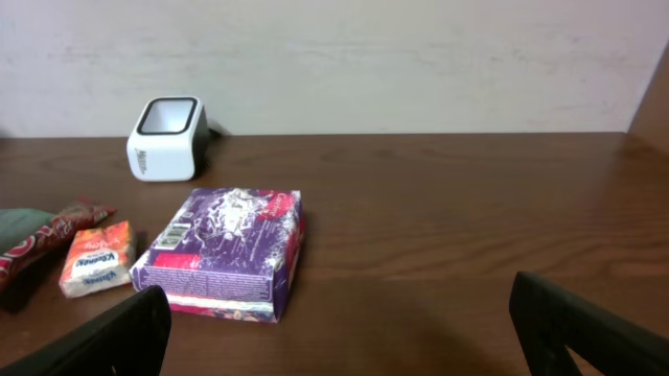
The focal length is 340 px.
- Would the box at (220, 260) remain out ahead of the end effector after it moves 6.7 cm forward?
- Yes
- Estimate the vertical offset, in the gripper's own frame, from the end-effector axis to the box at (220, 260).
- 8.9 cm down
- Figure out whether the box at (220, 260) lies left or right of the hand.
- Left
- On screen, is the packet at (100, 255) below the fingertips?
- No
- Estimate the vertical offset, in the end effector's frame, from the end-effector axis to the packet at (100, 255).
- 11.0 cm down
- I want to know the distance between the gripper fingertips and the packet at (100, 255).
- ~29.3 cm
